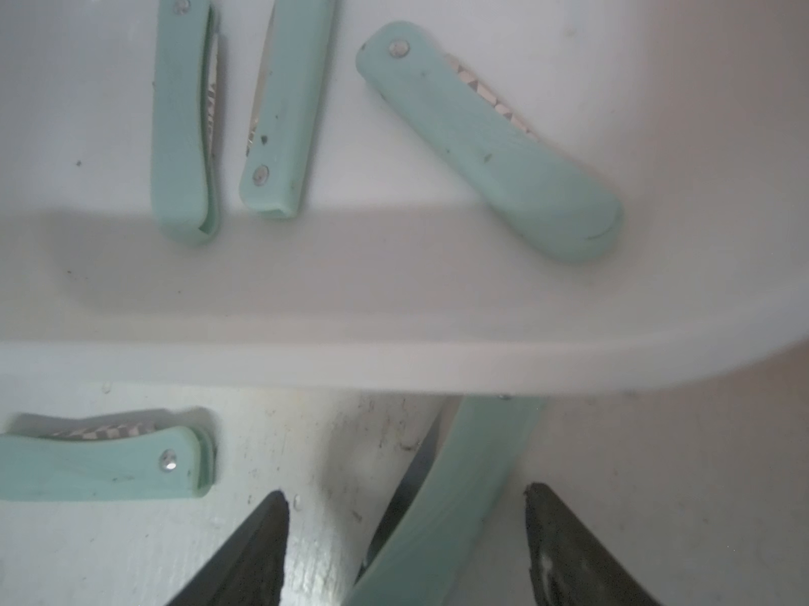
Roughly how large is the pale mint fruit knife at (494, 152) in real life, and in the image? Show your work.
Physical size ≈ 9.8 cm
Edges: (366, 42), (608, 250)
Size in the image = √((608 - 366)² + (250 - 42)²) = 319 px
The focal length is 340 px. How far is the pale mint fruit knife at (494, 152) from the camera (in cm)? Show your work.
Distance = focal length · physical size / size in the image = 340 · 9.8 / 319 = 10.4 cm
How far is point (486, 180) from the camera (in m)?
0.101
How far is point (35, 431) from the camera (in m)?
0.130
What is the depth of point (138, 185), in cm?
13.4
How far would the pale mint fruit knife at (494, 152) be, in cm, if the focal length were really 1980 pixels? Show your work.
Distance = focal length · physical size / size in the image = 1980 · 9.8 / 319 = 60.8 cm
